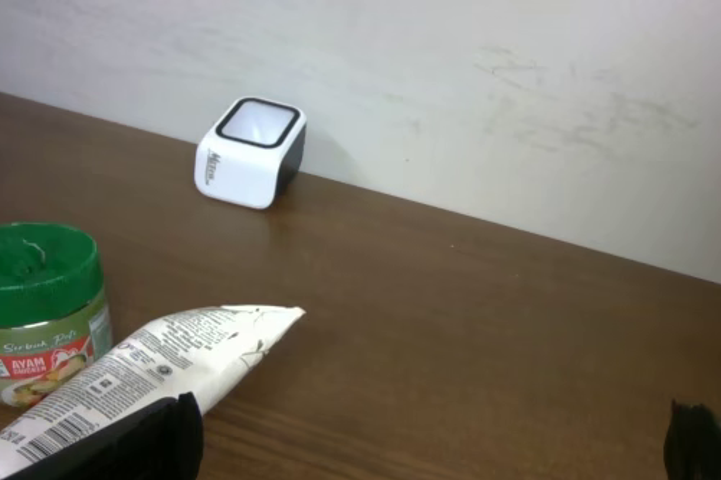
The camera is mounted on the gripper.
The gap from the gripper tips to the green round lid @ (33, 273) is around 9.5 in.
